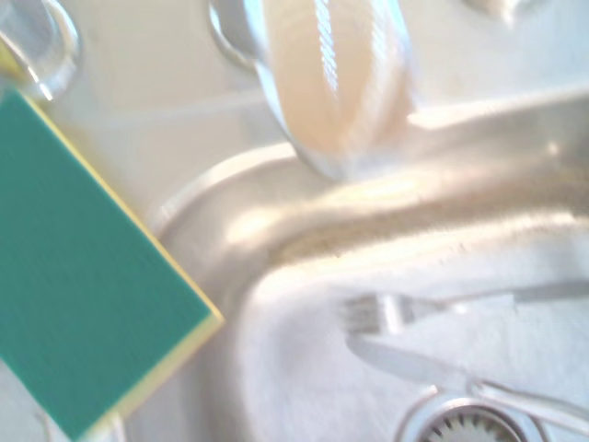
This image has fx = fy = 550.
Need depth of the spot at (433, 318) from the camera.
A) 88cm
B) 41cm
B
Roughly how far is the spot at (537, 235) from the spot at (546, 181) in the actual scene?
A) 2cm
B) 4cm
B
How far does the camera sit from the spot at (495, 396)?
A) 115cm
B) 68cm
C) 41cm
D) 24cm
C
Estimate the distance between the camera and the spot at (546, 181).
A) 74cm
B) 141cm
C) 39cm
C
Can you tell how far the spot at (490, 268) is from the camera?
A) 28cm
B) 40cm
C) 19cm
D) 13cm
B
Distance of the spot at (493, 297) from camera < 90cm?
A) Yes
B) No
A
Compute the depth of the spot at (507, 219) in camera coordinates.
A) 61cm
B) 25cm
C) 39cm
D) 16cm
C
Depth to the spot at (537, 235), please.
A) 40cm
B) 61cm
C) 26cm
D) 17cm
A
